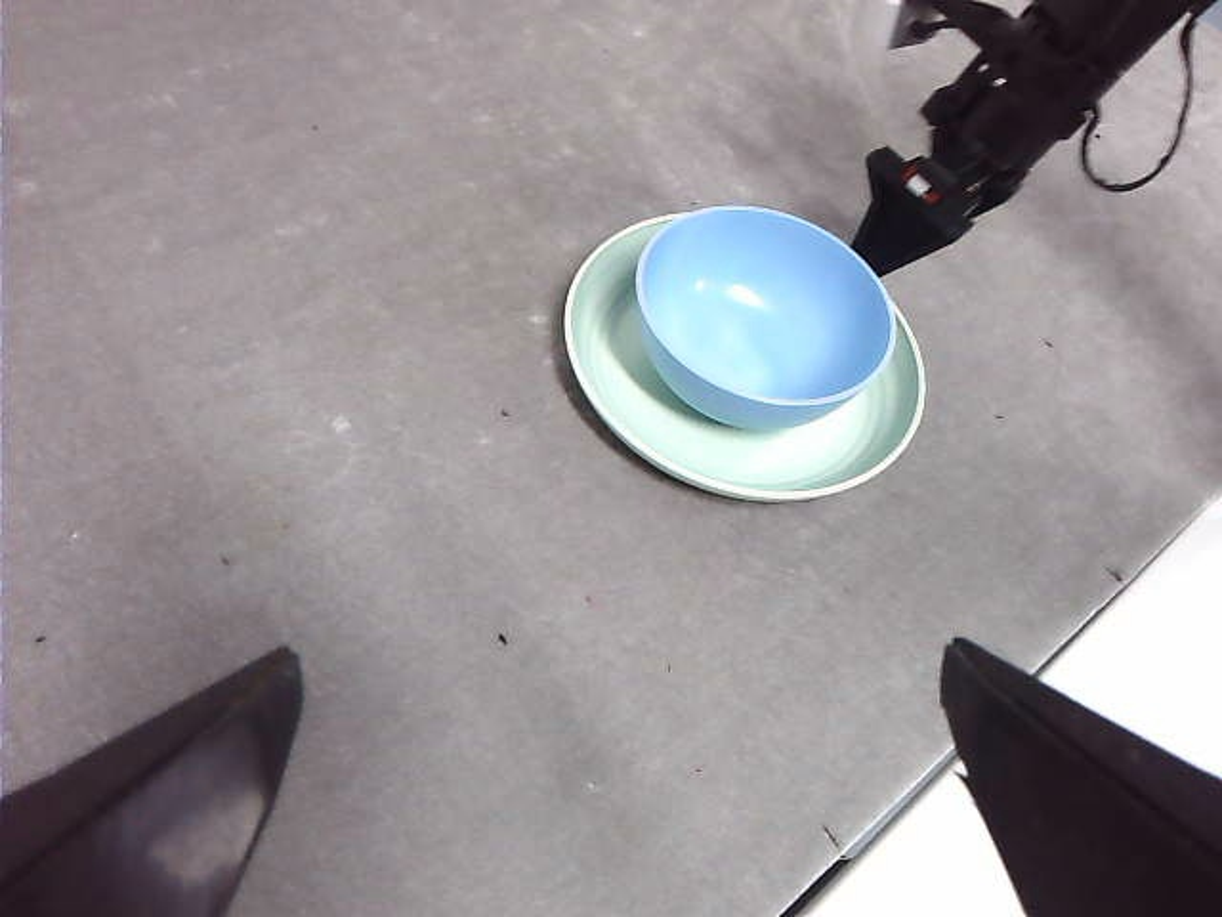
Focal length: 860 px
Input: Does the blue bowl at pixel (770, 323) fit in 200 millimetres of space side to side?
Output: Yes
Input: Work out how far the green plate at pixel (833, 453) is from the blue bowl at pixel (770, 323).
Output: About 8.8 centimetres
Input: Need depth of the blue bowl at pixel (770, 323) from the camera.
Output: About 50.1 centimetres
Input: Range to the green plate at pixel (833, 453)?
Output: About 46.6 centimetres
